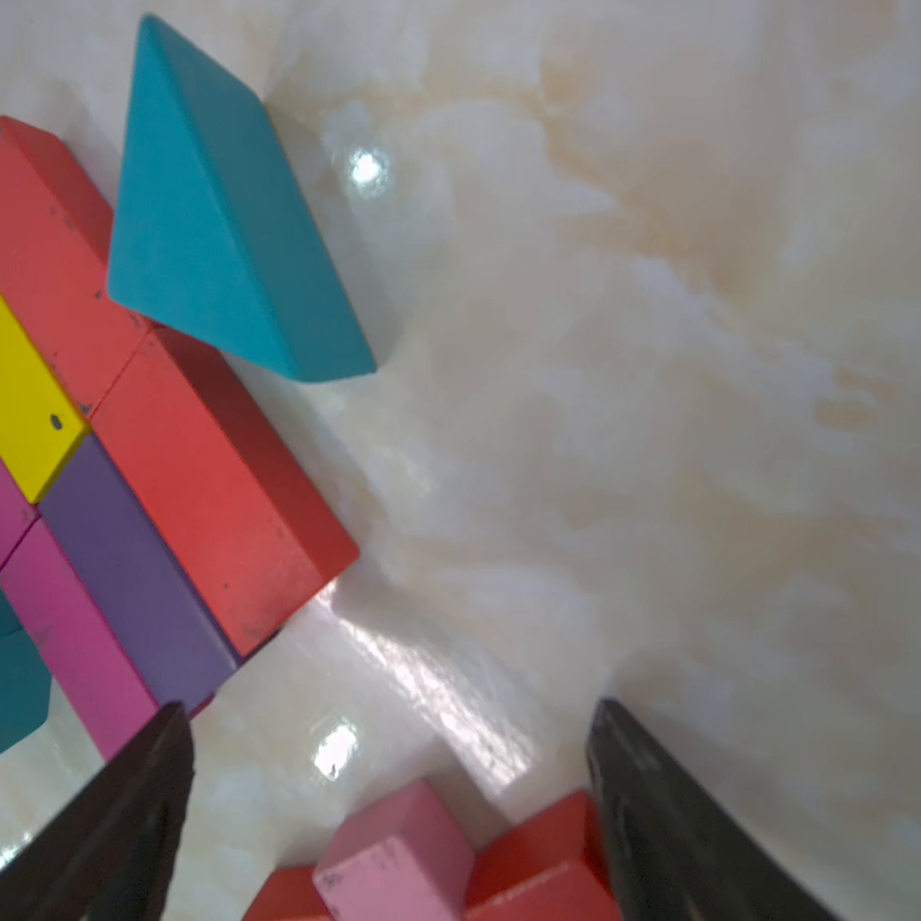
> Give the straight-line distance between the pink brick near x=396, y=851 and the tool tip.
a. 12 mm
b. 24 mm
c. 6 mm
b
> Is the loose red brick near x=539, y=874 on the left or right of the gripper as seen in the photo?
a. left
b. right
b
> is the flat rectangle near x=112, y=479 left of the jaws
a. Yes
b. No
a
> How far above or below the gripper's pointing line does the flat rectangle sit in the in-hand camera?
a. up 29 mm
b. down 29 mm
a
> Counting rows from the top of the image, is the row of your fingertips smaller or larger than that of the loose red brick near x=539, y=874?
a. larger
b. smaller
b
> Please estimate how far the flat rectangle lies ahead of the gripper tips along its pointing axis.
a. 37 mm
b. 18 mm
a
